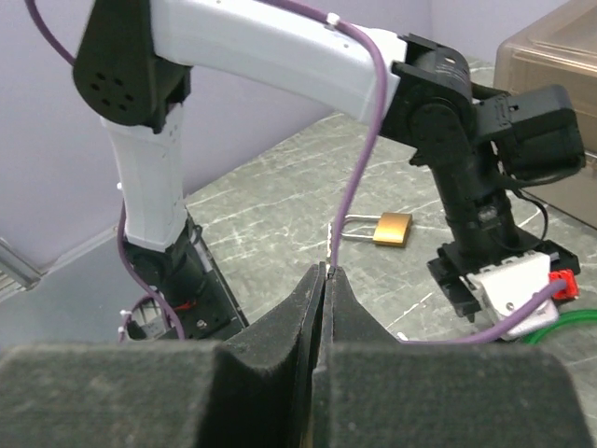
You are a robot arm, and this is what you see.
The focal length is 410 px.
Checking: how far is the spot at (557, 217) from my camera right now? (Unit: inches) -> 20.1 inches
Which is closer to the camera if you compare the spot at (117, 208) and the spot at (538, 132)? -> the spot at (538, 132)
Which has more distance from the camera: the spot at (409, 55) or the spot at (183, 152)? -> the spot at (183, 152)
For this image, determine the depth of the spot at (83, 179). (Unit: inches) -> 30.7 inches
distance camera the spot at (205, 26)
(Unit: inches) -> 11.3 inches
